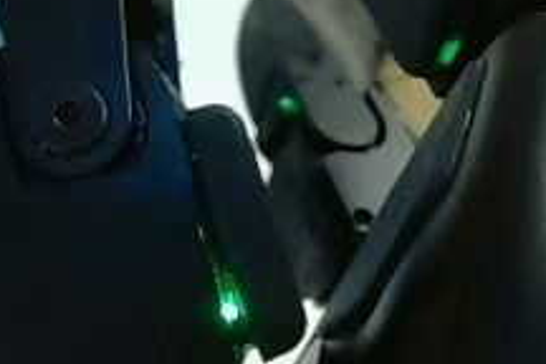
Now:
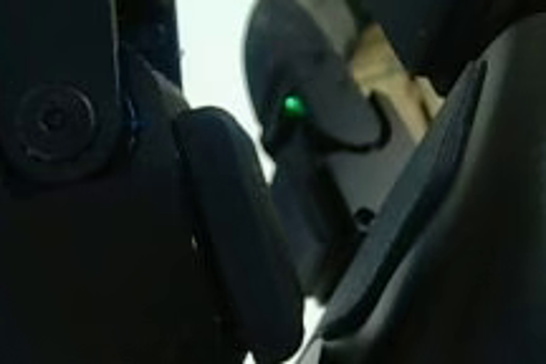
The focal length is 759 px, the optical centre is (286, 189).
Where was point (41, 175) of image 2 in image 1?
moved
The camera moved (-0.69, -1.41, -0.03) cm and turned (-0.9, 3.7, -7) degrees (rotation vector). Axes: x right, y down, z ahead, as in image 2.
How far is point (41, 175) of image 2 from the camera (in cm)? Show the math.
Match in image 1: it moved, so can't triangulate
Depth ≈ 7.2 cm
